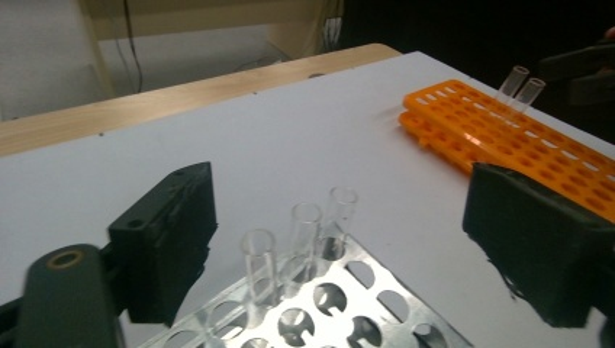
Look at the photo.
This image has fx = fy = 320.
What's the distance to the steel rack at (341, 305) from the camera position?
1: 26.3cm
2: 16.4cm
2

Estimate the camera's range to point (293, 68).
1: 57.2cm
2: 27.4cm
1

farther from camera: point (39, 229) than point (361, 284)?
1: Yes
2: No
1

Judging by depth only, is point (241, 42) nearer to the viewer than point (316, 139)?
1: Yes
2: No
2

What's the distance to point (116, 202) from the camera position?
1: 28.4cm
2: 19.9cm
1

How far is the steel rack at (341, 305) to point (116, 202)?
1: 22.9cm
2: 4.9cm
3: 8.2cm
4: 13.7cm
1

